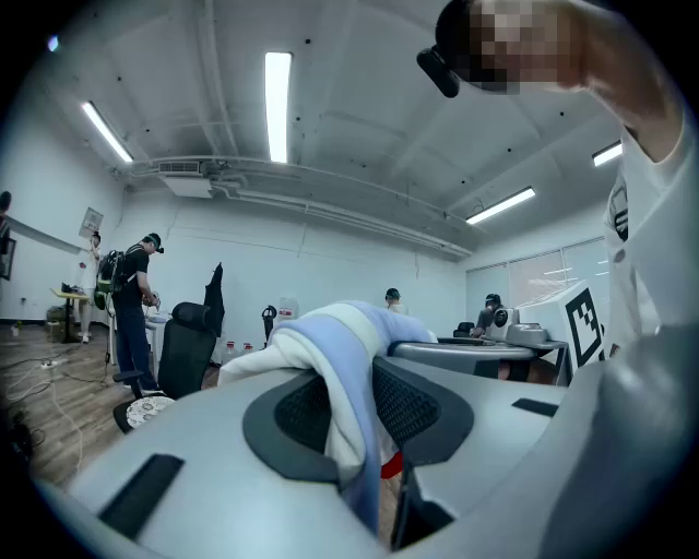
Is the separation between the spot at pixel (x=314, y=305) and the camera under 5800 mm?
Yes.
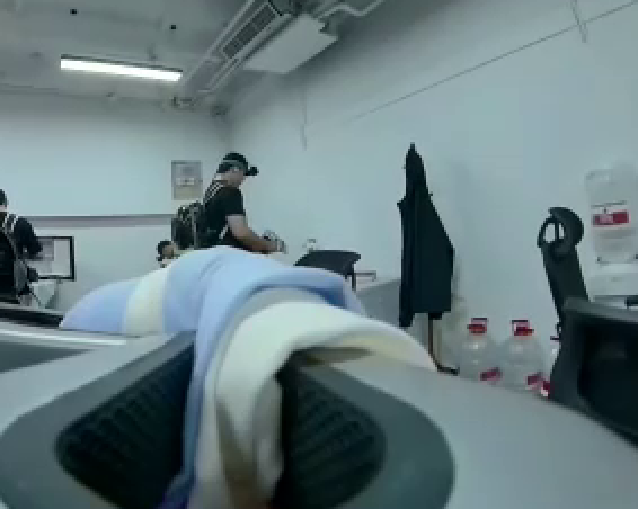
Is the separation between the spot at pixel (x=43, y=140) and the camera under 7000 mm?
Yes.
